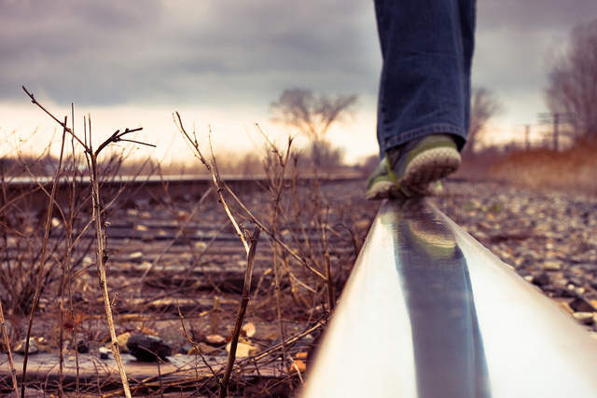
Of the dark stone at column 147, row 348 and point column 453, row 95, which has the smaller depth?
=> dark stone at column 147, row 348
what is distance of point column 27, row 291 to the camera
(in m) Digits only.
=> 1.107
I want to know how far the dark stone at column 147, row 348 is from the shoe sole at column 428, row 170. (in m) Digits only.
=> 0.517
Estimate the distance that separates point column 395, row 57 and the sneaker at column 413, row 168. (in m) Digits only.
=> 0.185
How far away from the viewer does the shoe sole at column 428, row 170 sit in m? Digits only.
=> 1.078
